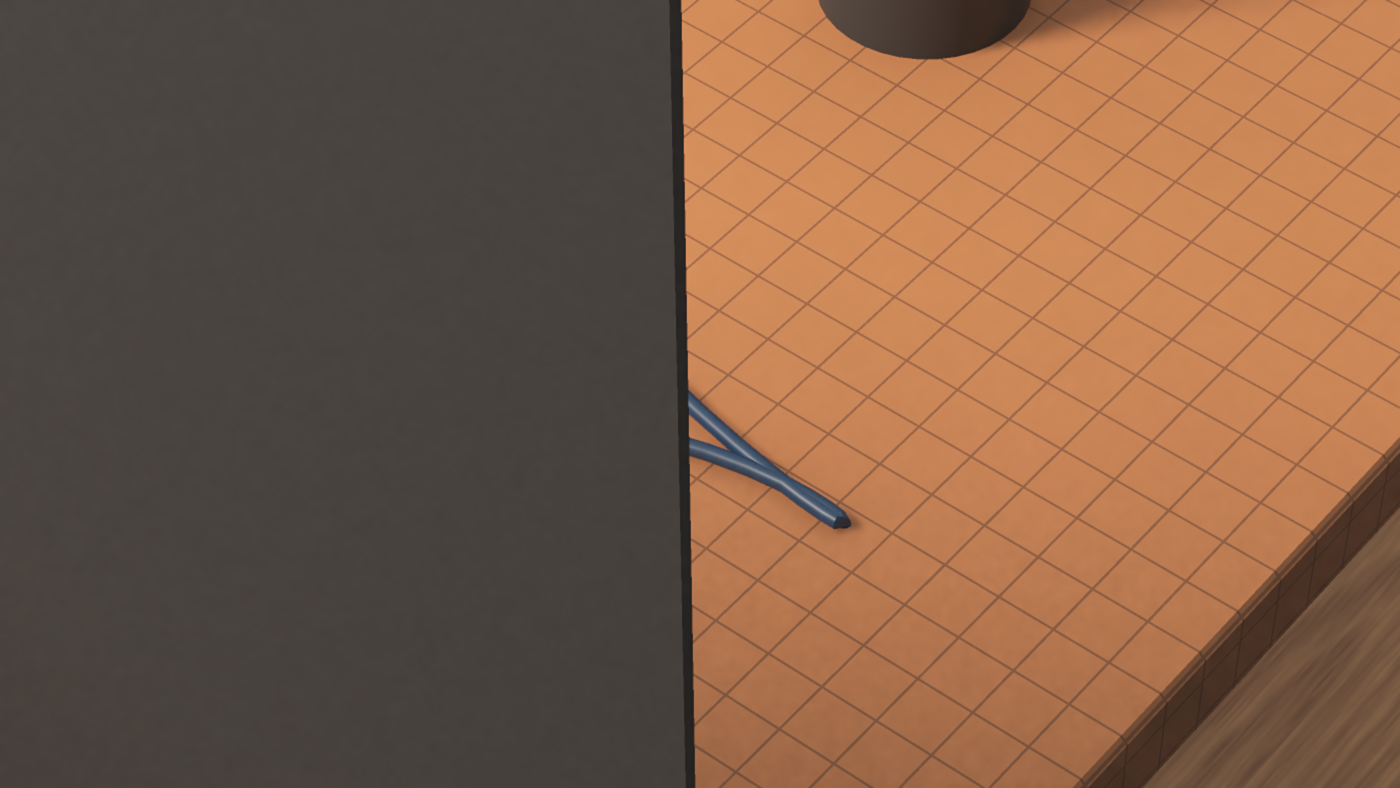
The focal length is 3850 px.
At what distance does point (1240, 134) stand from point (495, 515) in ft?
1.39

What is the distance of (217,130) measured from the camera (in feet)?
1.96

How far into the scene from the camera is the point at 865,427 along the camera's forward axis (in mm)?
954

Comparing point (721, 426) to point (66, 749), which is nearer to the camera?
point (66, 749)

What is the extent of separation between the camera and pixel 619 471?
63.6 centimetres

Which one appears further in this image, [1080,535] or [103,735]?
[1080,535]

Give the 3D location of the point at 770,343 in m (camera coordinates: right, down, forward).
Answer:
(0.018, -0.013, 0.974)

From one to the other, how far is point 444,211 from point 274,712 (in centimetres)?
14.2

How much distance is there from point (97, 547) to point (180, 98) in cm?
11.7

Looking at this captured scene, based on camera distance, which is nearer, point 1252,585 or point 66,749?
point 66,749

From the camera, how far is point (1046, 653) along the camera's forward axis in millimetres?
905

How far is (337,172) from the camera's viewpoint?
598mm

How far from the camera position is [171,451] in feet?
2.15

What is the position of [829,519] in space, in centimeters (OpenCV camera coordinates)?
(3.1, 3.0, 92.9)

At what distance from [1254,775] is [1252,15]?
767mm

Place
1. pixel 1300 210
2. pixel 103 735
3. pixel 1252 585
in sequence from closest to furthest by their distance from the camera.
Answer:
pixel 103 735, pixel 1252 585, pixel 1300 210

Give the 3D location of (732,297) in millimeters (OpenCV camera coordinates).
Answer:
(8, -25, 985)

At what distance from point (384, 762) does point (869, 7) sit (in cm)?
38.6

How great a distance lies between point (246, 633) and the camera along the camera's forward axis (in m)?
0.69

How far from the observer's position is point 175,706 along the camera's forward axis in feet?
2.33

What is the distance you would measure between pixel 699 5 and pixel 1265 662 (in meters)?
0.83

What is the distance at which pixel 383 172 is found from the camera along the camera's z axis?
1.955ft

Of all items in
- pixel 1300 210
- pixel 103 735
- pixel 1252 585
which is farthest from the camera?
pixel 1300 210
